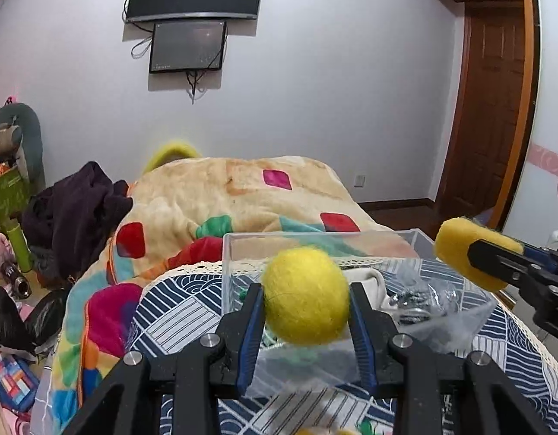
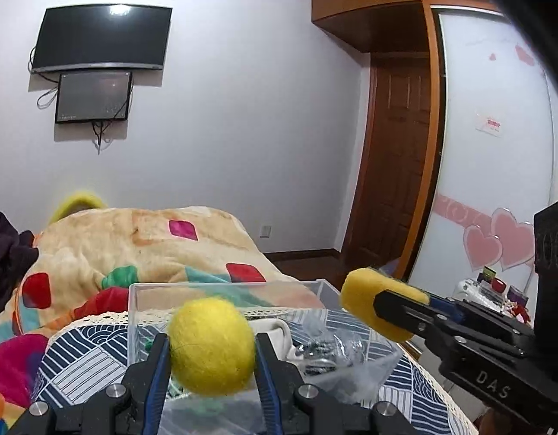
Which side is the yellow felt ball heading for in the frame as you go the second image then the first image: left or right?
Right
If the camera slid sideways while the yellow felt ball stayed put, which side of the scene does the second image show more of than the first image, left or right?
Right
